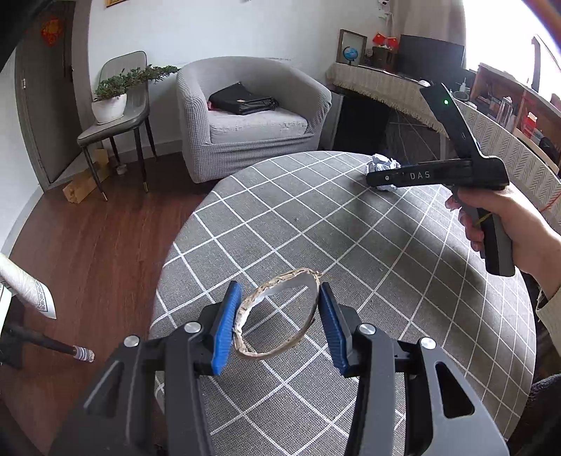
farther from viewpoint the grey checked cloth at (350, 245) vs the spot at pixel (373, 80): The spot at pixel (373, 80).
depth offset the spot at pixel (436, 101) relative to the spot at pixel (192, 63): -28.6 in.
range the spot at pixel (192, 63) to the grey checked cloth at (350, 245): 50.9 in.
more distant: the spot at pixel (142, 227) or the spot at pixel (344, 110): The spot at pixel (344, 110).
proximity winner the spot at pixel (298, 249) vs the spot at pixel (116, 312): The spot at pixel (298, 249).
